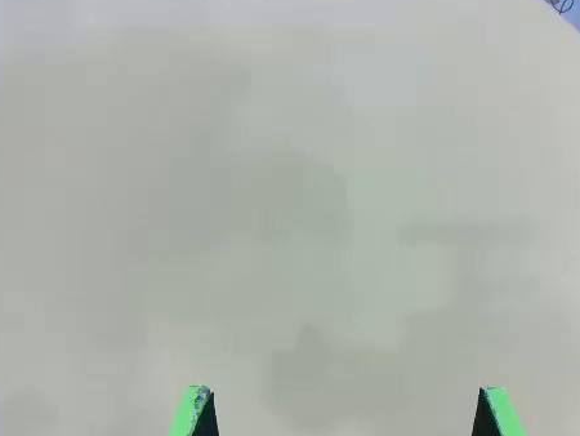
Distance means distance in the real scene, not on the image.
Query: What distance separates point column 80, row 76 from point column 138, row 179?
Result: 8.5 cm
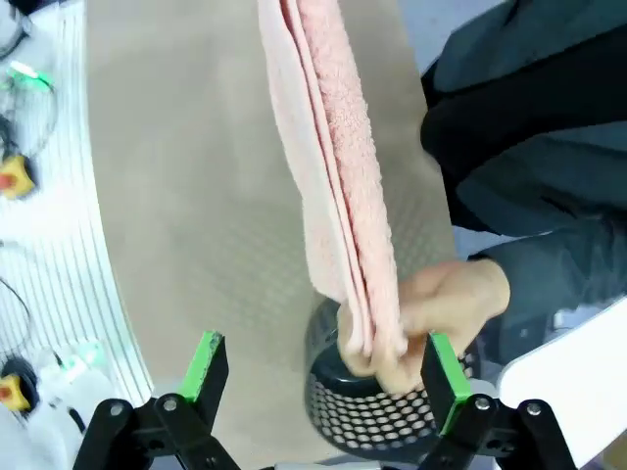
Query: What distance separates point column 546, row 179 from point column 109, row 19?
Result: 76.6 cm
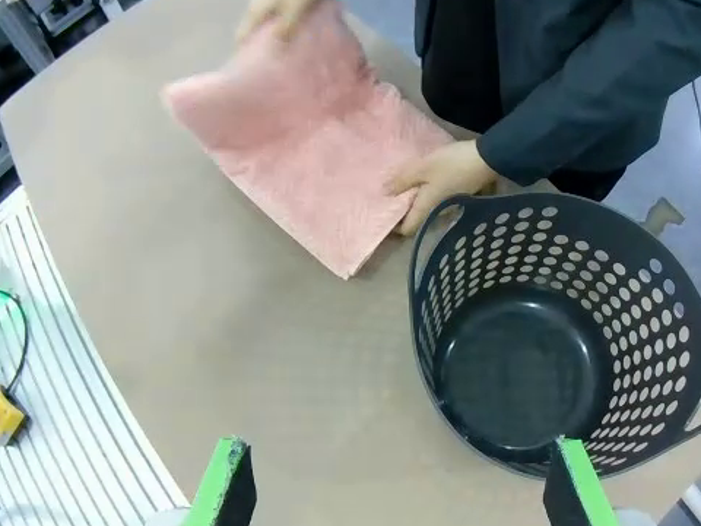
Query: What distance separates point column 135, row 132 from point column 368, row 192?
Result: 39.7 cm
